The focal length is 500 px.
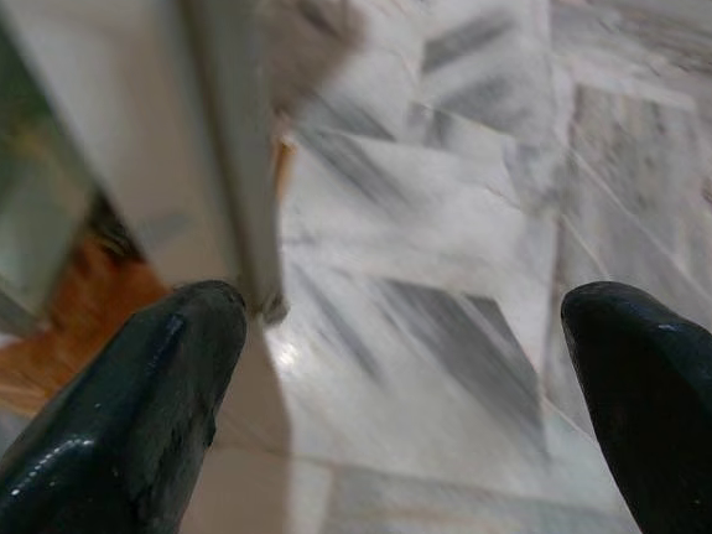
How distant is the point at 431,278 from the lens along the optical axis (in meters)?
0.889

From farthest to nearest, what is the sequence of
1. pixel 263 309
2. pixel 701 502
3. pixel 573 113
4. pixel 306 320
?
pixel 573 113 → pixel 306 320 → pixel 263 309 → pixel 701 502

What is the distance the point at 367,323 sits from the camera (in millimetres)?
842

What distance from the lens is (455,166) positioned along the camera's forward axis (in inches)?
39.88

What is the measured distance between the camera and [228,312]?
0.096m

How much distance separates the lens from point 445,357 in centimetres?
82.8

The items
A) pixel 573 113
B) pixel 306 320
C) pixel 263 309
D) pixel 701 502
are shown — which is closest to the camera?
pixel 701 502

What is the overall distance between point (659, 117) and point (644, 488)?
133.4 centimetres

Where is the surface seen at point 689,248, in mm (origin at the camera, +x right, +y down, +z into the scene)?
(657, -37, 980)

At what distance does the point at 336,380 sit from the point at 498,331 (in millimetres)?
289

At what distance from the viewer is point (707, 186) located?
1072mm

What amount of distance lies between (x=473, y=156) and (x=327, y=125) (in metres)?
0.307

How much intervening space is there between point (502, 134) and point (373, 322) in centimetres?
52.5

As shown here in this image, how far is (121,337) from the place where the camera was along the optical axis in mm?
69

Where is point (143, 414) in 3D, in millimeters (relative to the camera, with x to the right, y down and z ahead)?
(-26, 18, 60)

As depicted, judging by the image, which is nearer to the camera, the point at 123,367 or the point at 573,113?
the point at 123,367

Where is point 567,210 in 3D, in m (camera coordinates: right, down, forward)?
(0.420, -0.113, 0.990)

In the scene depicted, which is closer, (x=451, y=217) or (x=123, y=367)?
(x=123, y=367)

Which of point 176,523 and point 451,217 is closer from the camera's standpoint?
point 176,523

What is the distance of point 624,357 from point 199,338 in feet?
0.220

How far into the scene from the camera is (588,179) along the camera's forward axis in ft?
3.405

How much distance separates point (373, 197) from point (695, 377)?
35.61 inches

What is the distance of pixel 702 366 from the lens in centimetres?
6.5
